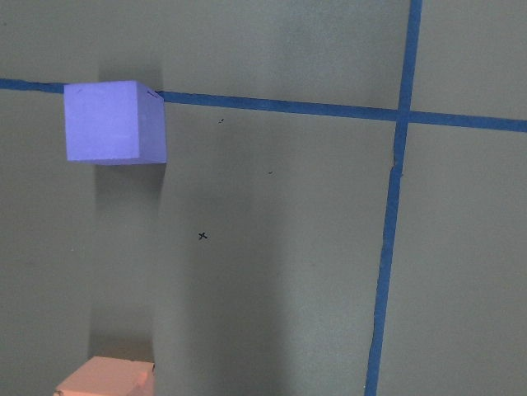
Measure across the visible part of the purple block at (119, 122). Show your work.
Real size: about 8.0 cm
Edge pixels: (65, 125), (164, 121)
Apparent size = sqrt((164 - 65)^2 + (125 - 121)^2) = 99 px
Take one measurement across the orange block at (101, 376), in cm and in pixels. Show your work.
Real size: about 7.0 cm
Edge pixels: (69, 376), (153, 376)
Apparent size = 153 - 69 = 84 px
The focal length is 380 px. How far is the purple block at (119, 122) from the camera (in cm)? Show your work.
Distance = focal length * real size / apparent size = 380 * 8.0 / 99 = 30.7 cm
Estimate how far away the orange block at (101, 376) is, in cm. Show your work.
Distance = focal length * real size / apparent size = 380 * 7.0 / 84 = 31.7 cm
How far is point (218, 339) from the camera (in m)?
0.352
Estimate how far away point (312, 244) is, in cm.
34.2
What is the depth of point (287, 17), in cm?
33.9
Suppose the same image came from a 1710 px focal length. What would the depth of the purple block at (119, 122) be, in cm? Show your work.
Distance = focal length * real size / apparent size = 1710 * 8.0 / 99 = 138.2 cm
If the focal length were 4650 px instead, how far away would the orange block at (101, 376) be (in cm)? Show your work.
Distance = focal length * real size / apparent size = 4650 * 7.0 / 84 = 387.5 cm
